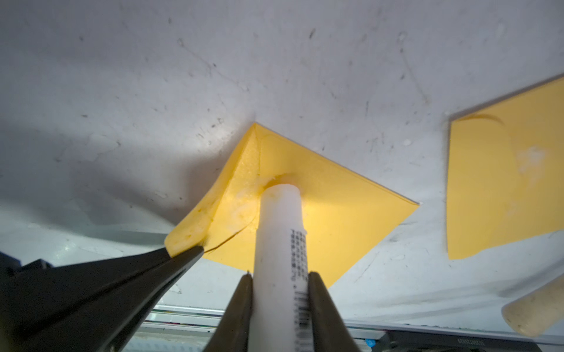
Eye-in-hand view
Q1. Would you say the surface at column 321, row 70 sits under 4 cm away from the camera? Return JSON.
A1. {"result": false}

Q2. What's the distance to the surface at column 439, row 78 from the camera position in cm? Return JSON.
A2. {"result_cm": 8}

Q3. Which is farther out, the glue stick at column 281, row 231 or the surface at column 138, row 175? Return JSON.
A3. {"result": "surface at column 138, row 175"}

